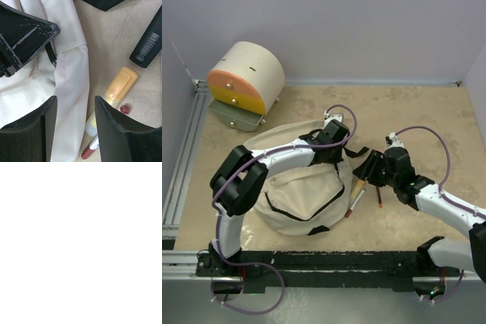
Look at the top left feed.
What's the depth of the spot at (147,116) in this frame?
18.6 cm.
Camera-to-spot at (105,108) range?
10.5 cm.
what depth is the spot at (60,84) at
19.0 cm.
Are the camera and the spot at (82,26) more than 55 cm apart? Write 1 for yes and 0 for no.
0
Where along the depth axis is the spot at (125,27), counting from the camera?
18.9 cm.
